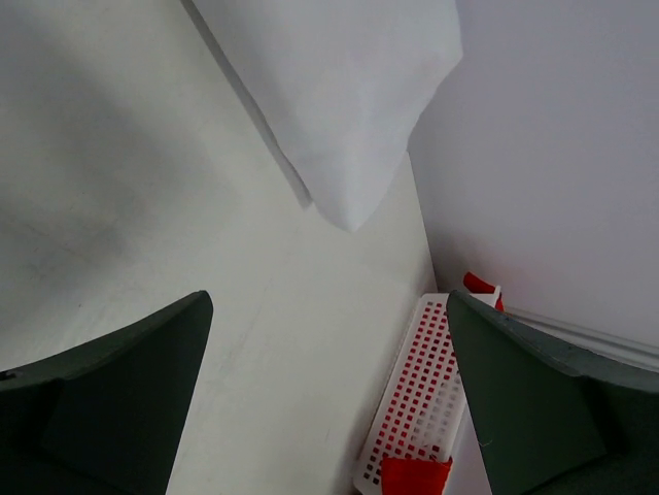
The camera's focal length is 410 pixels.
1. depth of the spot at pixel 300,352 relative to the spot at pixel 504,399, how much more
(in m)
around 0.214 meters
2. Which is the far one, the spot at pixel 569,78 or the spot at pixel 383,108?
the spot at pixel 569,78
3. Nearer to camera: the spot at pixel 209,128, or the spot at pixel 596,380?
the spot at pixel 596,380
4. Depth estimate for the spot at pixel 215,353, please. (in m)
around 0.227 meters
